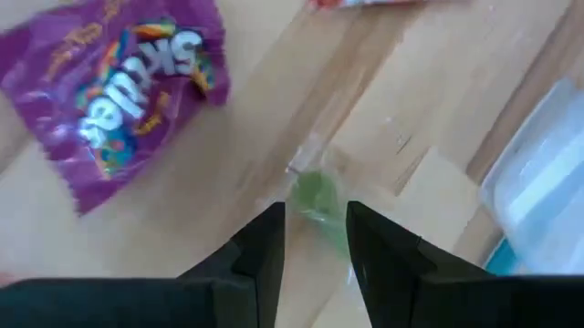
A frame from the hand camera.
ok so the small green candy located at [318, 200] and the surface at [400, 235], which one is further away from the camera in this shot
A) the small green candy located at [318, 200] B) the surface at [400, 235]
A
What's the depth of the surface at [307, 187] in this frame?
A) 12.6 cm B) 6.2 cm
A
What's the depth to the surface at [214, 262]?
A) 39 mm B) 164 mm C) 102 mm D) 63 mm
D
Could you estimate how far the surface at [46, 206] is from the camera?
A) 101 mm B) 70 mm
A
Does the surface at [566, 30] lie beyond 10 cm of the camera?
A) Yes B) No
A
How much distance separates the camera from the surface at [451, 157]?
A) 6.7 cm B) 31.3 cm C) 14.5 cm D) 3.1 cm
C
